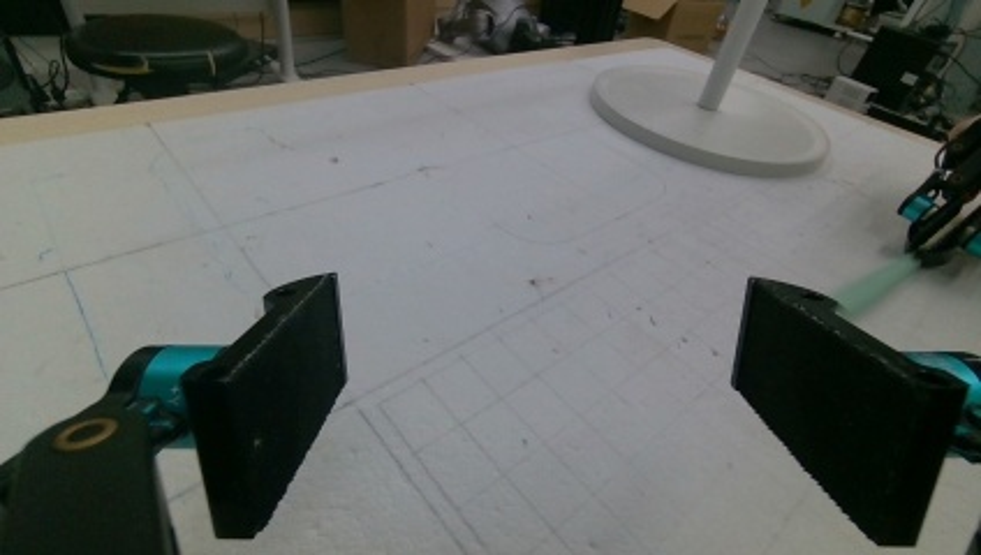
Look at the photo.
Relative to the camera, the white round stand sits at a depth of 16.7 inches.
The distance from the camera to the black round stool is 37.0 inches.
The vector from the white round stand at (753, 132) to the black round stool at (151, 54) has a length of 41.3 inches.
